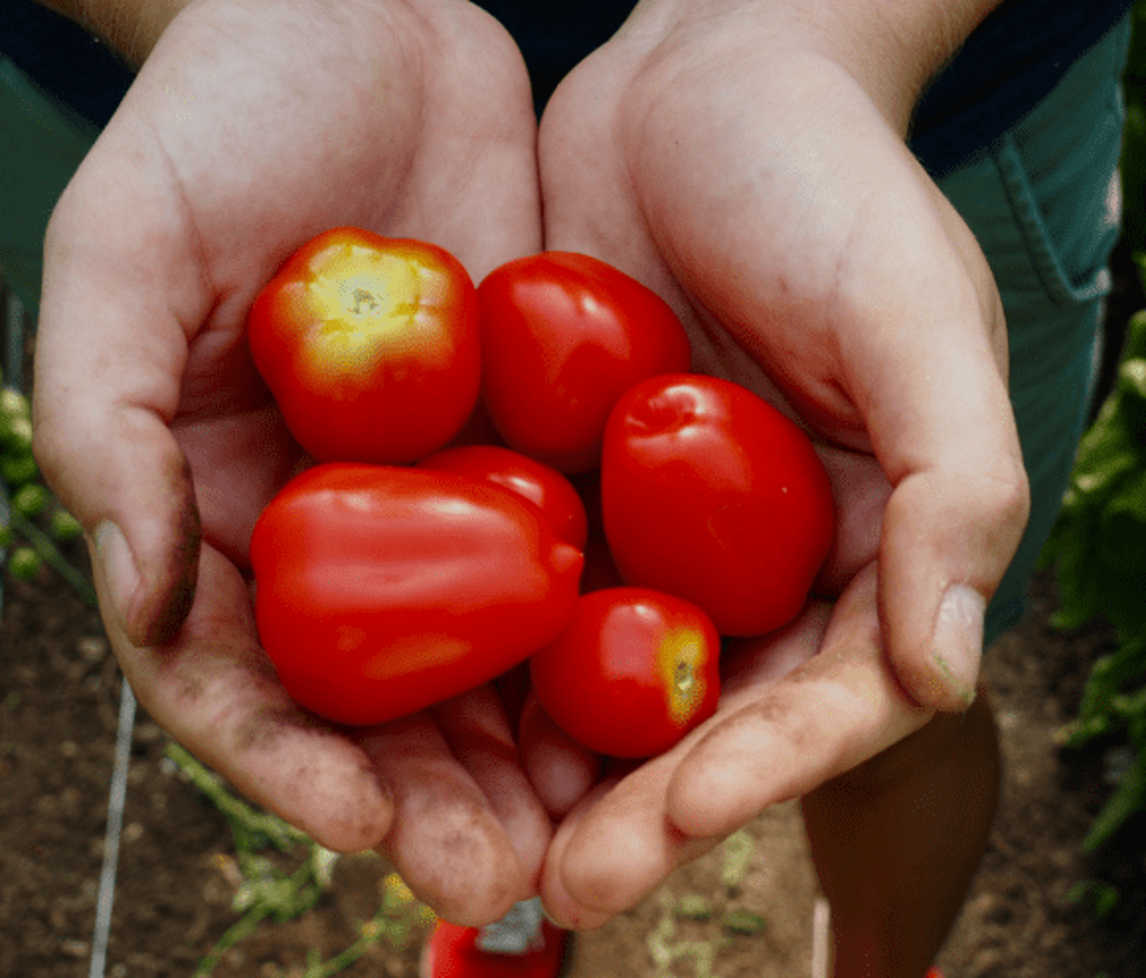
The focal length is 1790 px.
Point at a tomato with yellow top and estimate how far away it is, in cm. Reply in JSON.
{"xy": [368, 346], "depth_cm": 35.3}
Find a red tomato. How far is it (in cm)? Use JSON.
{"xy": [402, 587], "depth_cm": 32.4}
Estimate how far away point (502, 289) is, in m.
0.381
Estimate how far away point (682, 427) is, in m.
0.350
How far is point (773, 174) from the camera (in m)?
0.366
